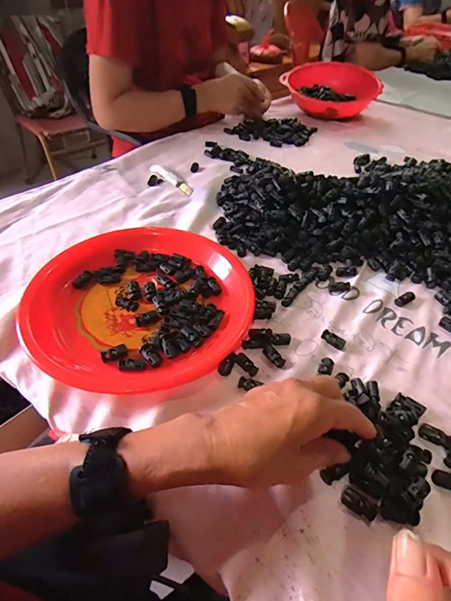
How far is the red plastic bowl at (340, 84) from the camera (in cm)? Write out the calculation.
Endpoints: (280, 82), (382, 82)
True span ≈ 26.8 cm
Span in pixels = 382 − 280 = 102 px
Focal length ≈ 360 px
Distance from the camera = focal length × true span / span in pixels = 360 × 26.8 / 102 = 94.6 cm
